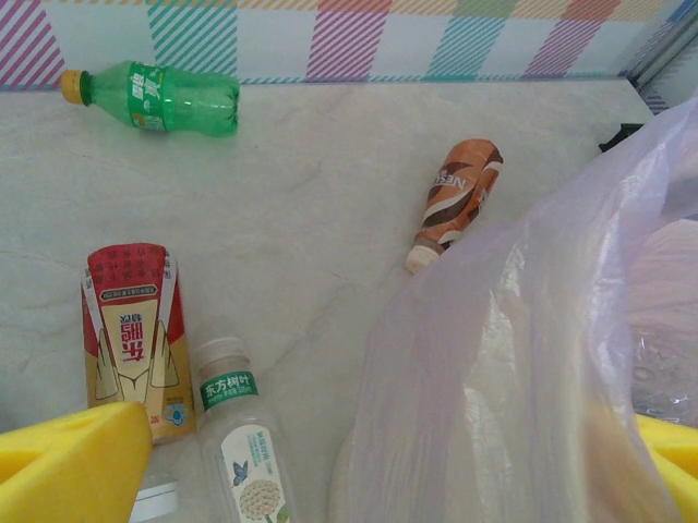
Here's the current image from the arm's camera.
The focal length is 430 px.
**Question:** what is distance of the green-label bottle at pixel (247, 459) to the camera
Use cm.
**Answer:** Somewhere near 27.0 centimetres.

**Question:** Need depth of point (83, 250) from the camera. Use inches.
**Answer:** It's about 14.5 inches away.

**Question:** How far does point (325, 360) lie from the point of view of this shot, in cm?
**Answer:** 37.4 centimetres from the camera.

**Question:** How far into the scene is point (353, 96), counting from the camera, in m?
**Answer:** Somewhere near 0.534 metres.

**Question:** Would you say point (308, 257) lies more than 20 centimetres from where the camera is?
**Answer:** Yes.

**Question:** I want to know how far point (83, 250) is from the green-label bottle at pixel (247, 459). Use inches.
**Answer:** 9.2 inches or so.

